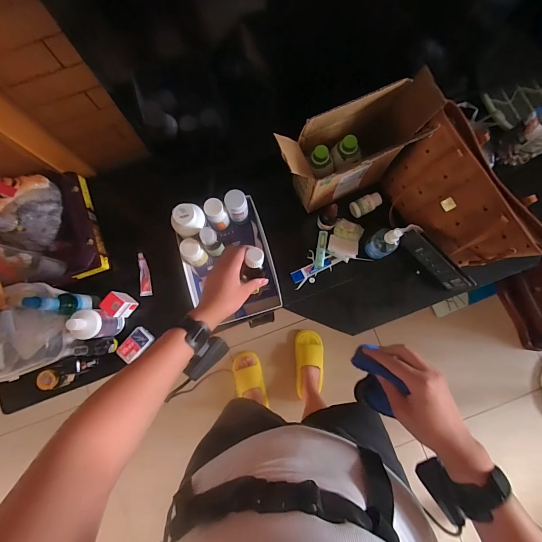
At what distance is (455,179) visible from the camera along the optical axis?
0.648 m

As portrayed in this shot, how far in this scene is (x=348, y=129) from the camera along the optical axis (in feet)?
2.225

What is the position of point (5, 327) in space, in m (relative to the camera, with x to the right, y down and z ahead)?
(-0.513, 0.109, 0.629)

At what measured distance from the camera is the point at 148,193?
3.204ft

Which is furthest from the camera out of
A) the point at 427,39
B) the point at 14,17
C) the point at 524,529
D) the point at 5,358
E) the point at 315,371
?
the point at 315,371

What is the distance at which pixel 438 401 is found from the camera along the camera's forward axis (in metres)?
0.376

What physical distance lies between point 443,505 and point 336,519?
179mm

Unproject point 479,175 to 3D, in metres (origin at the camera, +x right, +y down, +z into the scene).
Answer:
(0.392, -0.180, 0.611)

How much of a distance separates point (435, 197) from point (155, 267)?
83.5cm

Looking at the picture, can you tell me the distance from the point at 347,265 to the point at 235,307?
390 millimetres

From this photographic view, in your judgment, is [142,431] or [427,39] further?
[427,39]

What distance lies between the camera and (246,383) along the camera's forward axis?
46.34 inches

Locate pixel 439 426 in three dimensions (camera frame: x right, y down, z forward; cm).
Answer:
(19.2, 17.8, 37.0)

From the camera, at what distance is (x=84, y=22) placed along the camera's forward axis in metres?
0.851

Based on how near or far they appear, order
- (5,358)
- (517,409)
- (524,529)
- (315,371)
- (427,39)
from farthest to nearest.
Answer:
(517,409) → (315,371) → (427,39) → (5,358) → (524,529)

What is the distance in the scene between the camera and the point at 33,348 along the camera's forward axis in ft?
2.280

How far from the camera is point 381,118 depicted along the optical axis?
66.3cm

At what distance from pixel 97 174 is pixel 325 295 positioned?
2.225ft

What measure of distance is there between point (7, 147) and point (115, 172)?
22.9 centimetres

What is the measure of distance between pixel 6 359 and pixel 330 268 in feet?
2.424

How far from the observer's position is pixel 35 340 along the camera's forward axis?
0.671m

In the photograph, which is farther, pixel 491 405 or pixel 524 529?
pixel 491 405

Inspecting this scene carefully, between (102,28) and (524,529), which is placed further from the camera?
(102,28)
